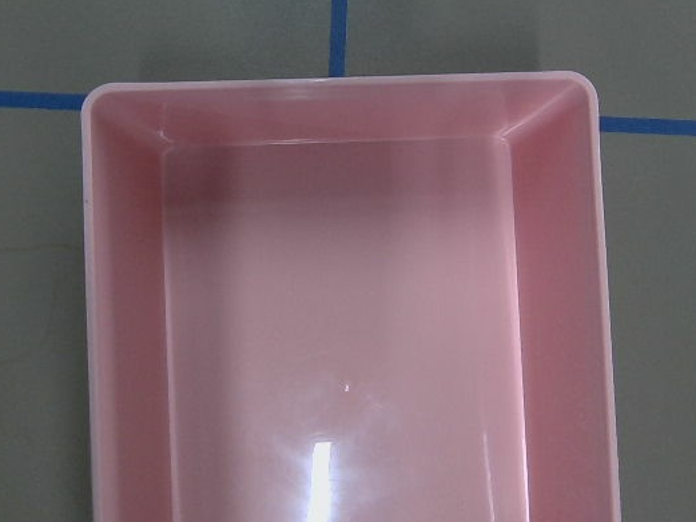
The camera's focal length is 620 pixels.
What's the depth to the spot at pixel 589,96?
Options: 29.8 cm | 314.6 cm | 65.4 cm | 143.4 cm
29.8 cm
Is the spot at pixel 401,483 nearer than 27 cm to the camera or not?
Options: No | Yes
No
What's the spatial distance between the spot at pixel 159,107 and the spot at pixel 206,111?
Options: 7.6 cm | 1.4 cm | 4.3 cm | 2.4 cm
2.4 cm
